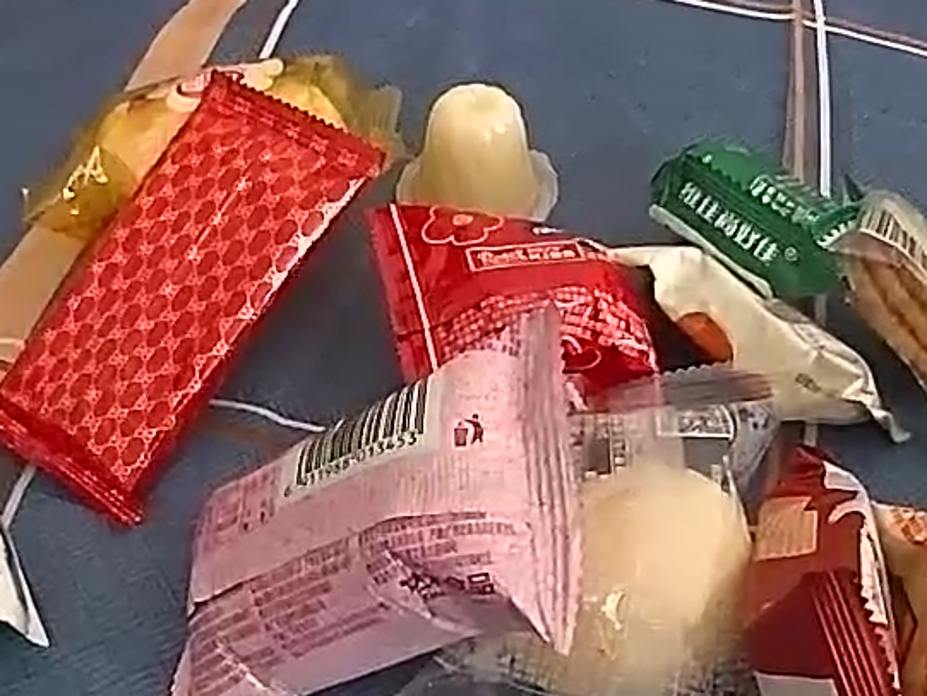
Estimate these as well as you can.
Measured horizontally, which side edge of the photo is a shorter distance from the pale round bun: left or right?
right
If this photo were printed mirror-reversed across a two-page spread, which page would the pale round bun be on, right or left?
left
A list of the two items meant to run from right to left was accidentally written left to right. Which item heads that mistaken list, the long red bar or the pink packet located at x=374, y=542?
the long red bar
If x runs from the photo's left edge rightward, is the pink packet located at x=374, y=542's x minus the long red bar's x negative?
no
